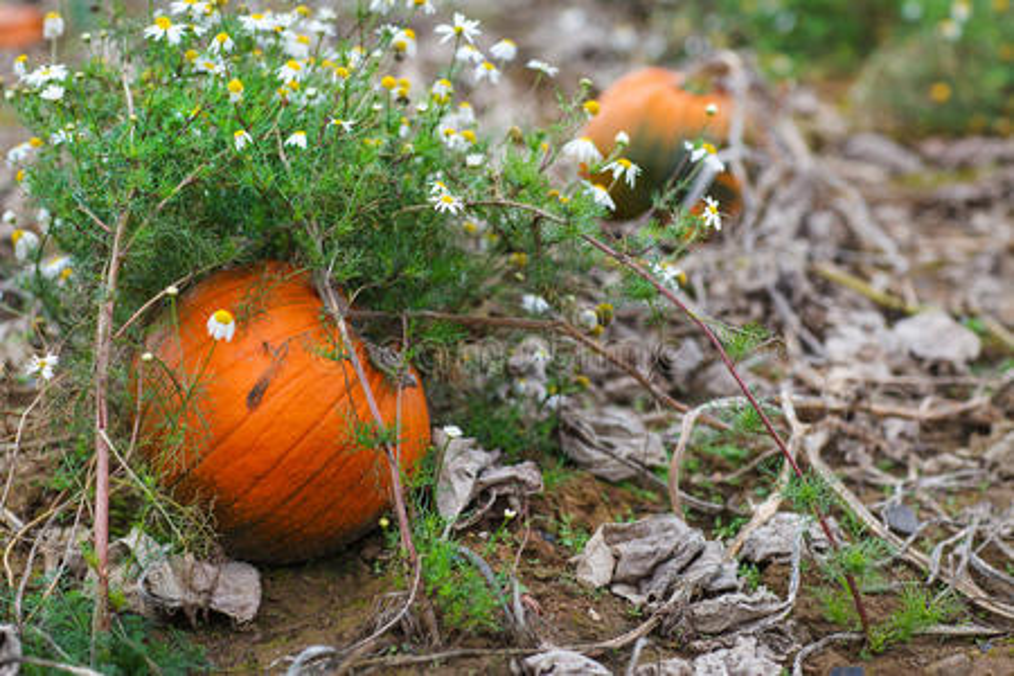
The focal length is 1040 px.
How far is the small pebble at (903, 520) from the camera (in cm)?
326.8
